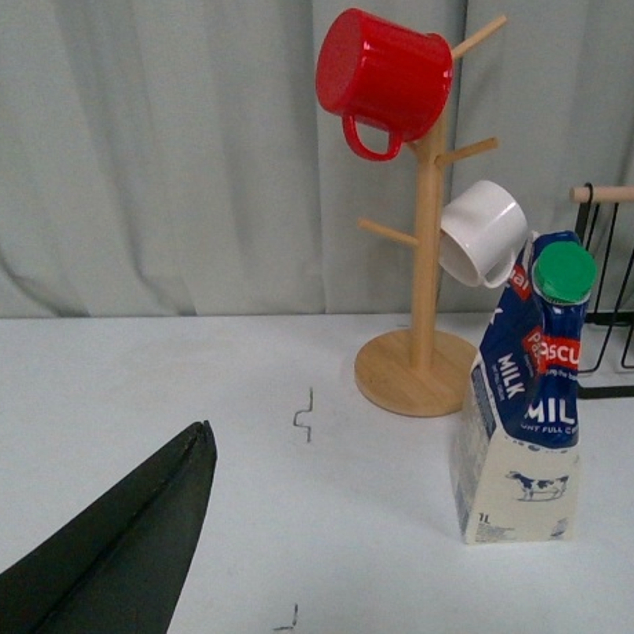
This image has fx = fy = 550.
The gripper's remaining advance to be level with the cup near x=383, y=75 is 28 cm.
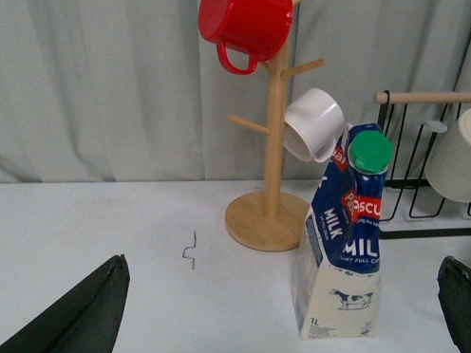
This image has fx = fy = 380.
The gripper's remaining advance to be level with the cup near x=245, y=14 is 28 cm.
